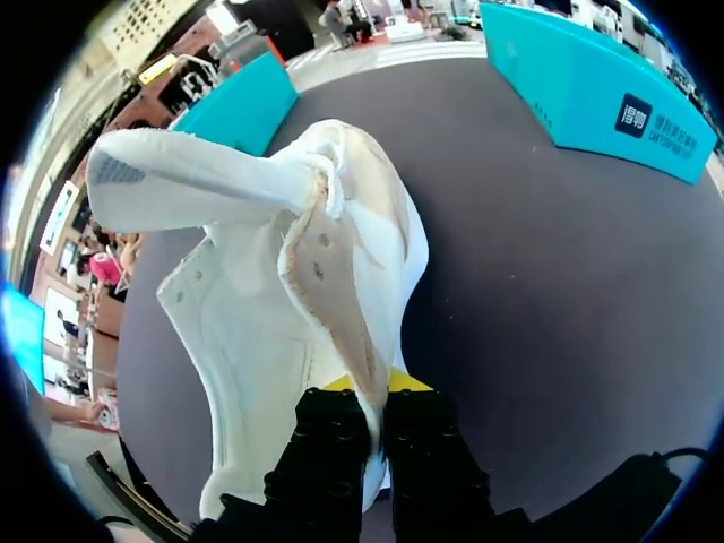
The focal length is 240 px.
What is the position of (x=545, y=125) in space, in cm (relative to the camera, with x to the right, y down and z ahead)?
(19.5, -17.8, 18.1)

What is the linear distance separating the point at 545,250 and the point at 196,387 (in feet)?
1.289

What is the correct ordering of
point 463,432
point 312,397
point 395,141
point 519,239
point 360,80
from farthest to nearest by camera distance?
1. point 360,80
2. point 395,141
3. point 519,239
4. point 463,432
5. point 312,397

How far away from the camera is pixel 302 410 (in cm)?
7.4

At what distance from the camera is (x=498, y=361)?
0.139 meters

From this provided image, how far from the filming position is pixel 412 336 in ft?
0.535

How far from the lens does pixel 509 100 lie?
22.2 centimetres

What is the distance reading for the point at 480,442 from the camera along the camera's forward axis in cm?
12.2

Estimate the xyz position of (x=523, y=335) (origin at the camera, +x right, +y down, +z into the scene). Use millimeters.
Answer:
(100, 39, 139)

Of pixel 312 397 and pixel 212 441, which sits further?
pixel 212 441

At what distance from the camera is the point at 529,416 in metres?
0.117

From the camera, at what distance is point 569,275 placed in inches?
5.49

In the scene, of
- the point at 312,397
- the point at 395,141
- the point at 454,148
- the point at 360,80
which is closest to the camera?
the point at 312,397

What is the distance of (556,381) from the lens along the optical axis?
0.119 metres

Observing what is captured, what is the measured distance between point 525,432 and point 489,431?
0.028 meters

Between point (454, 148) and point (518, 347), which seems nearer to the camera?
point (518, 347)

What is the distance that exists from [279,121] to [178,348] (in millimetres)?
423

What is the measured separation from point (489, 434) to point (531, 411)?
33 mm

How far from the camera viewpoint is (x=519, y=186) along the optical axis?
0.579 feet

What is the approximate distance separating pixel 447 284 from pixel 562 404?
0.128 meters

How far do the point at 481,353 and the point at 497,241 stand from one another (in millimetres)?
86

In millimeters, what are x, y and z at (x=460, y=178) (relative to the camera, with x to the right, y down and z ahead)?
(77, -92, 197)

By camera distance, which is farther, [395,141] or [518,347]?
[395,141]
